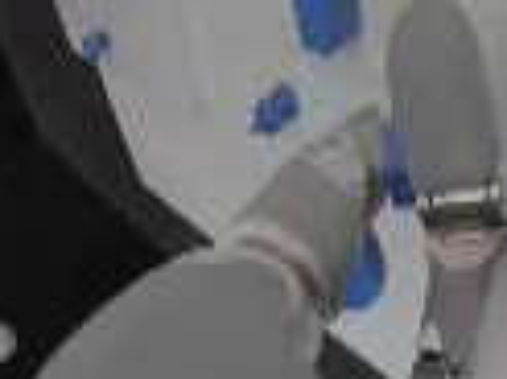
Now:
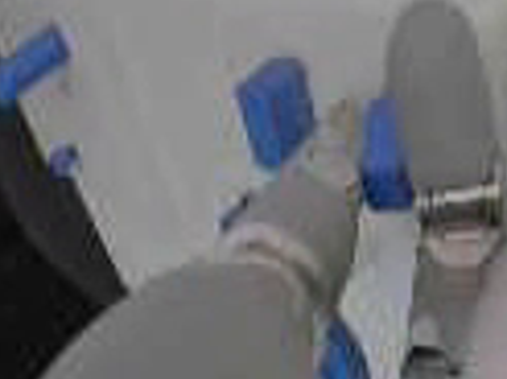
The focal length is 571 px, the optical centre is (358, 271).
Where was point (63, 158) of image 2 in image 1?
[94, 46]
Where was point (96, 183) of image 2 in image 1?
[126, 71]
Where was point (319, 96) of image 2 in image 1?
out of view
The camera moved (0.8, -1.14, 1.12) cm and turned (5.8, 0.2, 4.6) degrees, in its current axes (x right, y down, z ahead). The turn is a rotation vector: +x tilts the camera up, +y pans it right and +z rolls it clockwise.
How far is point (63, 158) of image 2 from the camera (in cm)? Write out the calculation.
Same point in image 1: (94, 46)
Lens distortion: too large to triangulate
Estimated depth ≈ 29.6 cm
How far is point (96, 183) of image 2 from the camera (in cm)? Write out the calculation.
Same point in image 1: (126, 71)
Lens distortion: too large to triangulate
Estimated depth ≈ 31.0 cm
